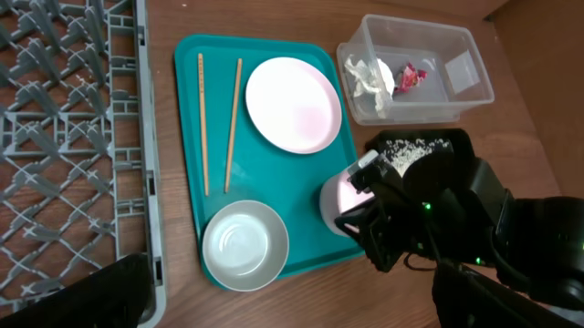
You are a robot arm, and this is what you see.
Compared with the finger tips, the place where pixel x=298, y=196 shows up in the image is higher.
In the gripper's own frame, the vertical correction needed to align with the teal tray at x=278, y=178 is 16.7 centimeters down.
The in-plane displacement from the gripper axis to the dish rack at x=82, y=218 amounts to 26.3 centimeters to the left and 15.0 centimeters down.
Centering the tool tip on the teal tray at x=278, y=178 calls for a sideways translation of 2.4 centimeters to the left.
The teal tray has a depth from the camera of 49.9 centimeters.
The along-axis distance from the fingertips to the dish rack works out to 23.0 centimeters.
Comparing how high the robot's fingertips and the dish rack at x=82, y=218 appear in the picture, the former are lower.
